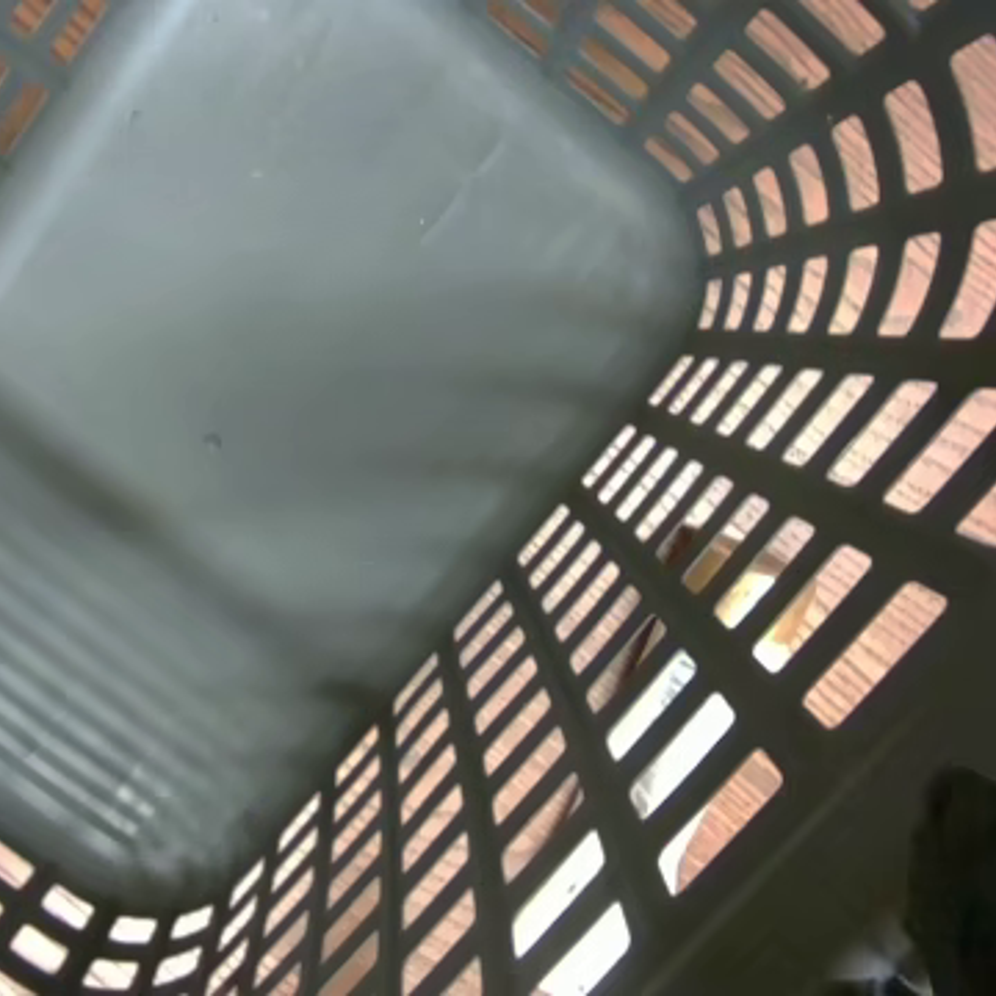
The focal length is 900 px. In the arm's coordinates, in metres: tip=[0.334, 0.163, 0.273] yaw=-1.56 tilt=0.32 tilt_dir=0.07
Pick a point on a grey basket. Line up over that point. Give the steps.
Grey basket: pixel (897, 551)
Going straight down, the gripper lands at: (434, 495)
Offset right in the picture ≈ 0.081 m
Offset up in the picture ≈ 0.018 m, ignoring height (the point only appears below the landing spot because of the viewpoint)
Picture right, in the arm's axes = (cos(yaw), sin(yaw)) = (cos(-1.56), sin(-1.56)) = (0.011, -1.000)
Picture up, in the arm's axes = (-sin(yaw), cos(yaw)) = (1.000, 0.011)
Move = offset right × picture right + offset up × picture up = 0.081 × (0.011, -1.000) + 0.018 × (1.000, 0.011) = (0.019, -0.081) m
Goal = tip + move = (0.334, 0.163) + (0.019, -0.081) = (0.353, 0.082) m
Distance to move = √(0.019² + (-0.081)²) = 0.083 m
Lined up before moving (within 0.02 m)? 0.083 ≥ 0.02, so no
